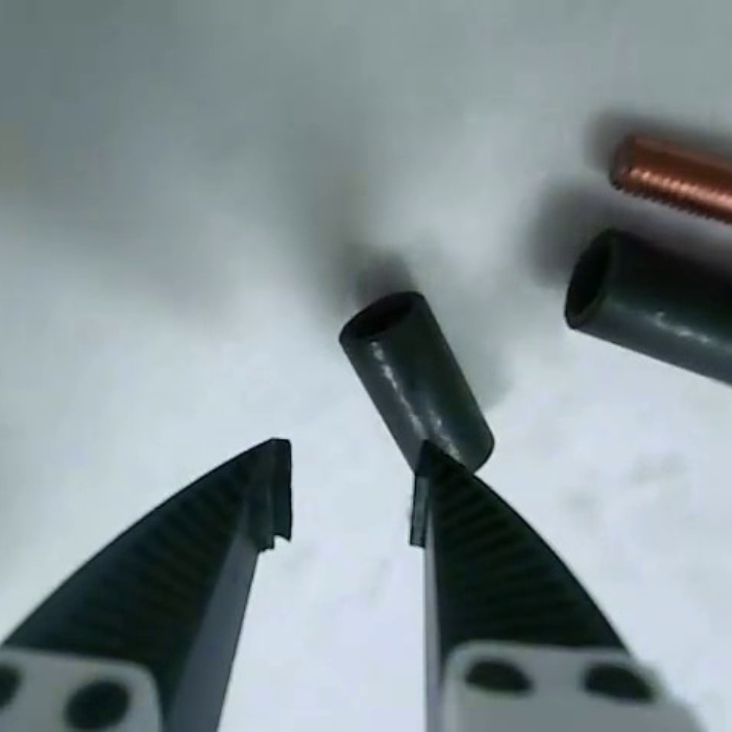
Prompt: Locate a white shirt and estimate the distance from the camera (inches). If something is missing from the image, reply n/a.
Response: n/a

Prompt: black sleeve visible? Reply YES or NO.
Response: YES

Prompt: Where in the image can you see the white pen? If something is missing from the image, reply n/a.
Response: n/a

Prompt: What's the camera's distance to the white table at pixel 61,229, in inches? Tell me briefly. If something is missing from the image, reply n/a.
Response: The depth is 5.4in.

